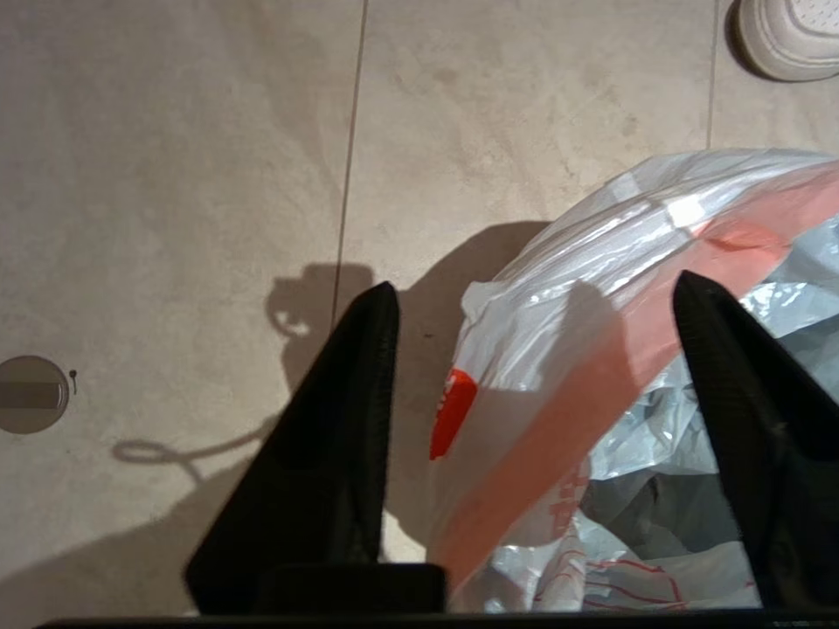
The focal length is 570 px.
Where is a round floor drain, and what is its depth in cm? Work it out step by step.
Pixel: (24, 387)
Opposite edges: (25, 355), (25, 433)
Apparent size = 433 - 355 = 78 px
Physical size ≈ 6.3 cm
Distance = focal length * physical size / apparent size = 570 * 6.3 / 78 = 46.0 cm
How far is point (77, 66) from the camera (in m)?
0.471
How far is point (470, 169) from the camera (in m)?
0.498
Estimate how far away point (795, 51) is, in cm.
49.0
